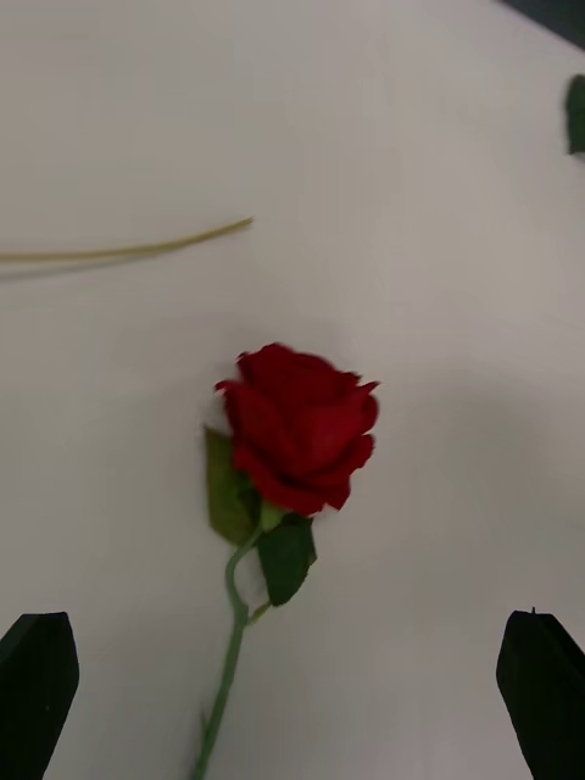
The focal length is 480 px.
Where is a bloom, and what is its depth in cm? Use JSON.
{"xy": [304, 434], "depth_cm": 21.9}
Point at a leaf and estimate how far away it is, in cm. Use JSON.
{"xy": [285, 558], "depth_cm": 23.8}
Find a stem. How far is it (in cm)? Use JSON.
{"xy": [240, 613], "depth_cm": 26.2}
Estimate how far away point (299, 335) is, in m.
0.295
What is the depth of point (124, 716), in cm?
22.9
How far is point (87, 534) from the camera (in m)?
0.227
